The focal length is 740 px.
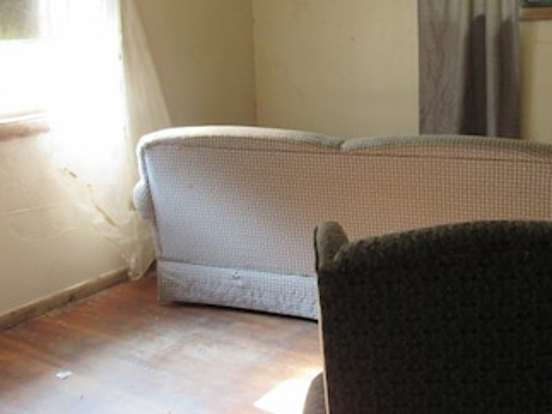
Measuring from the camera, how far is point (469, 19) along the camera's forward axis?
360 cm

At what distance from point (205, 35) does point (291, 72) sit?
576 mm

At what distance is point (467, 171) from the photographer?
2.61 m

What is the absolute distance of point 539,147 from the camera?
249 centimetres

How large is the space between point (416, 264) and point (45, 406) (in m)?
2.08

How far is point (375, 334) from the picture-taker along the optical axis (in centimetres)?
107

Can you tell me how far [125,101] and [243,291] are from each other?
1168 millimetres

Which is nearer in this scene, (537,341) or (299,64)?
(537,341)

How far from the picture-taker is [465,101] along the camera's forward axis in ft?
12.2

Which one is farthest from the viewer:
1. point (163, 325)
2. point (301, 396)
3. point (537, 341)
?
point (163, 325)

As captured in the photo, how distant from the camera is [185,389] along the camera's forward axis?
2.77m

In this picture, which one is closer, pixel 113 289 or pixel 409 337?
pixel 409 337

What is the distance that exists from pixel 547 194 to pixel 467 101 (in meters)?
1.33

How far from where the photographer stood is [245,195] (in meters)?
3.09

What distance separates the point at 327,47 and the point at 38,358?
228cm

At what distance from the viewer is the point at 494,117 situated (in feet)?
11.9

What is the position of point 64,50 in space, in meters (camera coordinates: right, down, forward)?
(-0.97, -0.73, 3.51)

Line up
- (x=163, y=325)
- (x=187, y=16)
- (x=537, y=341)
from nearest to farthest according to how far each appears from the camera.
(x=537, y=341), (x=163, y=325), (x=187, y=16)

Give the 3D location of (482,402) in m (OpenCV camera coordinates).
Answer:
(0.30, 0.28, 1.07)

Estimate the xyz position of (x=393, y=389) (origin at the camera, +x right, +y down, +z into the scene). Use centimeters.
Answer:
(17, 26, 110)

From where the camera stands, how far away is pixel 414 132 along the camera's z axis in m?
4.04

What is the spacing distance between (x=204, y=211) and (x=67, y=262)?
852 millimetres

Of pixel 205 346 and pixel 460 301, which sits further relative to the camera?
pixel 205 346
